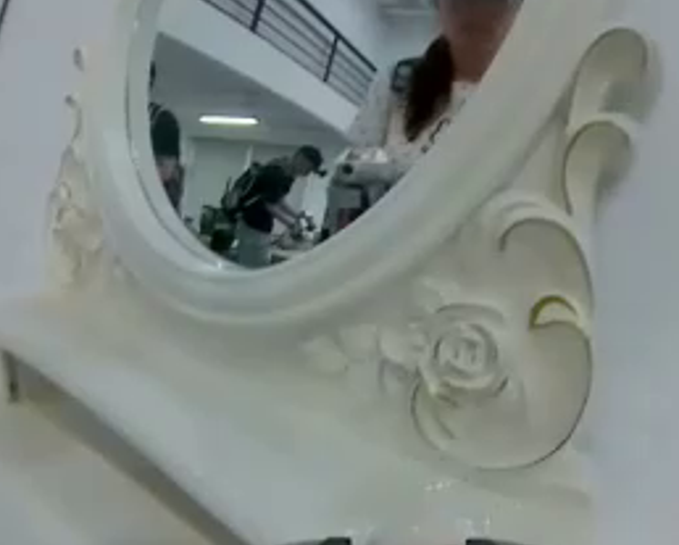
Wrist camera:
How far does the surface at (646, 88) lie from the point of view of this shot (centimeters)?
18.8 centimeters

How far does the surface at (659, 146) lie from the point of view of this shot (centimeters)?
18.8 centimeters

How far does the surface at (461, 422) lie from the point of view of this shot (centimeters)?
24.3 centimeters

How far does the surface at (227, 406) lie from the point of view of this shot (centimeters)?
32.8 centimeters

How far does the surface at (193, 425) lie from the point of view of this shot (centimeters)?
28.6 centimeters

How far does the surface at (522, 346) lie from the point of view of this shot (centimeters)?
22.5 centimeters

